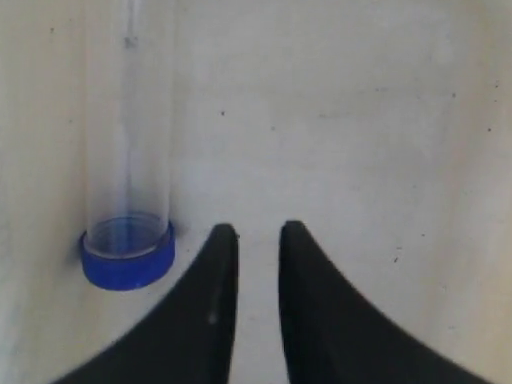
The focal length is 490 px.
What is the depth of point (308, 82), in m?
0.172
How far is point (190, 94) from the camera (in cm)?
18.0
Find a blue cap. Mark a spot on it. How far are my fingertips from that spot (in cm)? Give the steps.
Where the fingertips would meet: pixel (256, 259), depth ≈ 12.0 cm
Blue cap: pixel (107, 273), depth ≈ 17.6 cm
Ahead = object depth - fingertip depth = 17.6 - 12.0 = 5.6 cm
Right of the fingertips ≈ -5.3 cm
Down from the fingertips ≈ 2.0 cm
Distance = √(ahead² + right² + down²) = √(5.6² + (-5.3)² + 2.0²) = 8.0 cm
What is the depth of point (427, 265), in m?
0.189
